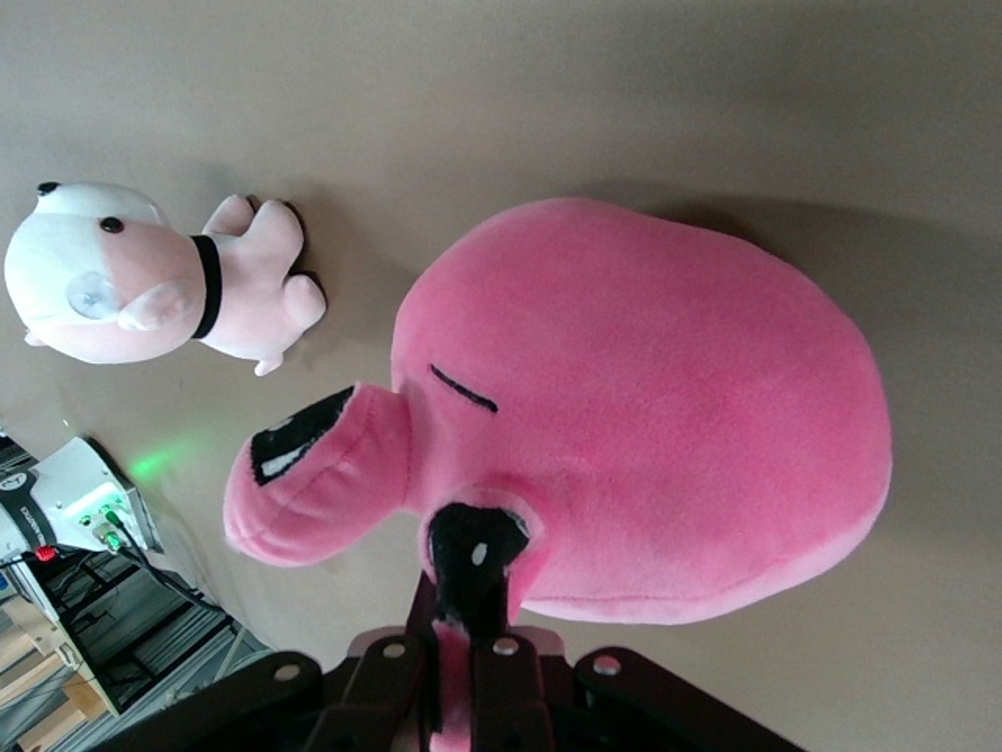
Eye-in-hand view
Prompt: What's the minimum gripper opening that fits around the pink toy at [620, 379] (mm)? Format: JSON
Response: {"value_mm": 185}

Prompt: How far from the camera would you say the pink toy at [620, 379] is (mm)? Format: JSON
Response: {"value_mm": 178}

